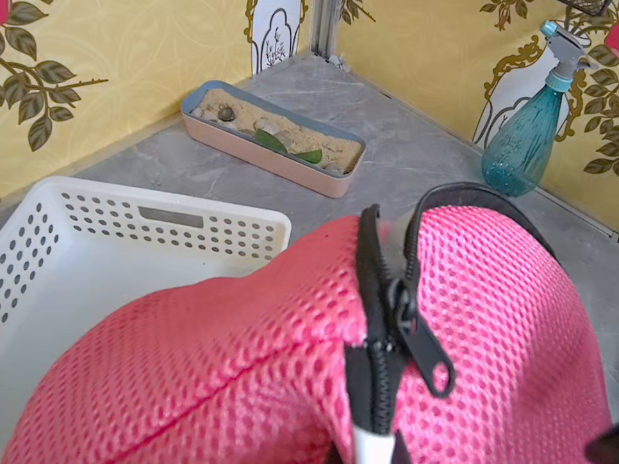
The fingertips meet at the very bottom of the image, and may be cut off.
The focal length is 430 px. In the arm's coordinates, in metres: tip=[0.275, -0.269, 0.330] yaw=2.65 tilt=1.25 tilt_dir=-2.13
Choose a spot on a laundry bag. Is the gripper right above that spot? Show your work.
Laundry bag: at (188, 421)
Going straight down, the gripper lands at: (360, 449)
Gap right in the image: about -0.039 m
Gap up in the image: about 0.004 m
Image right, in the arm's axes = (cos(yaw), sin(yaw)) = (cos(2.65), sin(2.65)) = (-0.882, 0.472)
Image up, in the arm's axes = (-sin(yaw), cos(yaw)) = (-0.472, -0.882)
Move = gap right * image right + gap up * image up = -0.039 * (-0.882, 0.472) + 0.004 * (-0.472, -0.882) = (0.033, -0.022) m
Target = tip + move = (0.275, -0.269) + (0.033, -0.022) = (0.308, -0.291) m
Length of the move = sqrt(0.033^2 + (-0.022)^2) = 0.040 m
Lined up (within 0.02 m)? 0.040 >= 0.02, so no
